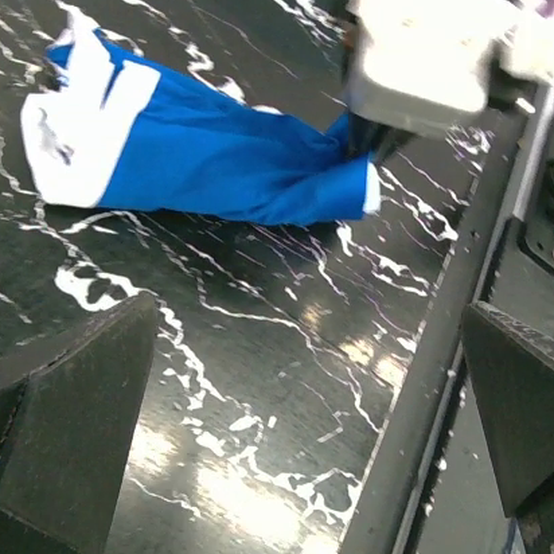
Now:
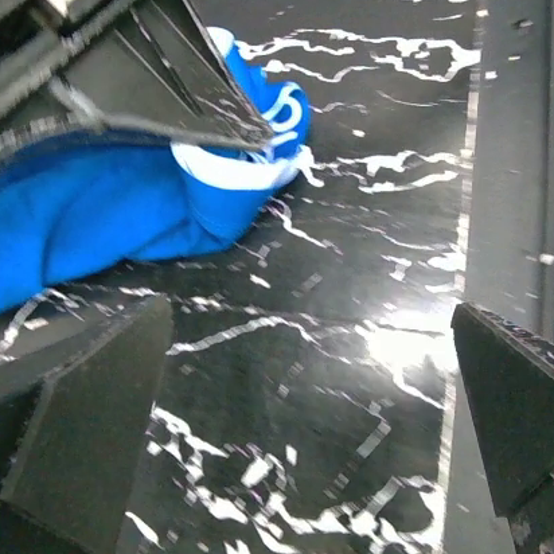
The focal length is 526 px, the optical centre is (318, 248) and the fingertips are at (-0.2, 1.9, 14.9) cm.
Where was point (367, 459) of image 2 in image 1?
[322, 446]
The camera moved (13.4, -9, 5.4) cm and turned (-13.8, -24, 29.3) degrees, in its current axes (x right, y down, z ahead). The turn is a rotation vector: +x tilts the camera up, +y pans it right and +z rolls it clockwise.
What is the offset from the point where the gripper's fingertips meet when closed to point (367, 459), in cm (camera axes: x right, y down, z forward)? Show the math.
Match in image 1: (322, 446)
Lens distortion: small
Corrected for the turn = (322, 446) rotated by (13.8, 24, -29.3) degrees = (616, 243)
Shift in x = 616 − 367 = 249 px
Pixels from centre = 616 − 318 = 298 px
Depth = (focal length × move right − pixels from centre × move ahead) / shift = (526 × 13.4 − 298 × 5.4) / 249 = (7048.4 − 1609.2) / 249 = 5439.2 / 249 = 21.8 cm
Right of the camera = (x − centre x) × depth / focal length = (367 − 318) × 21.8 / 526 = 2.0 cm
Down from the camera = (y − centre y) × depth / focal length = (459 − 248) × 21.8 / 526 = 8.7 cm
Offset = (right, down, depth) − fingertips = (2.0, 8.7, 21.8) − (-0.2, 1.9, 14.9) = (2.2, 6.8, 6.9) cm
Would closing now pinch that exact spot? no
